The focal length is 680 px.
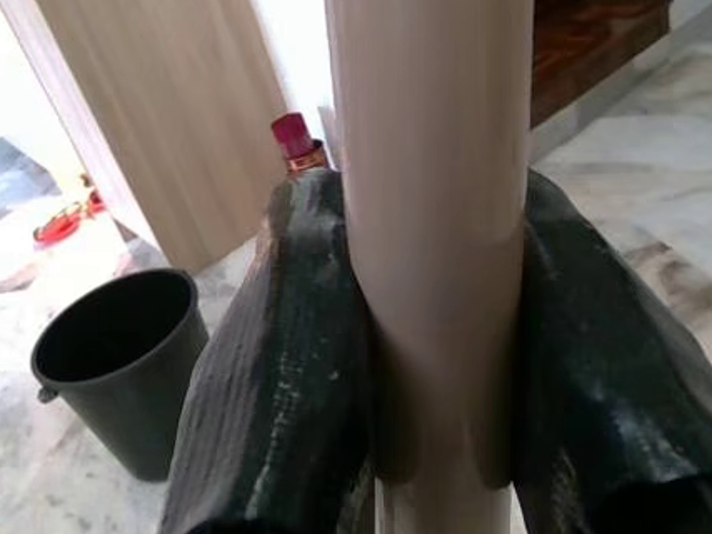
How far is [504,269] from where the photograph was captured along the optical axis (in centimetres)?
6.3

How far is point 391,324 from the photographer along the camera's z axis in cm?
6.5

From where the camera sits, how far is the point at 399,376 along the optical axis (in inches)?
2.66

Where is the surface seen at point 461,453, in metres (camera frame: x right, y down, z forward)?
(0.011, 0.020, 0.072)

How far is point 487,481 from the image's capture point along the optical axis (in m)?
0.078

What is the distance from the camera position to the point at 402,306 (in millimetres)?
64

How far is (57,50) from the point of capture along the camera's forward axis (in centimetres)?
135.1

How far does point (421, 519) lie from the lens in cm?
8.1

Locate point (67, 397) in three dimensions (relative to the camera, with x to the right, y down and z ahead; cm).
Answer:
(-44.4, 20.1, 103.5)

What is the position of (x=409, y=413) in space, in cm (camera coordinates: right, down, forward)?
(0.5, 1.5, 7.0)

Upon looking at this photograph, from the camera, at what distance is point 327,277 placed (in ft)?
0.211

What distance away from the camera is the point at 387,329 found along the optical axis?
0.066m
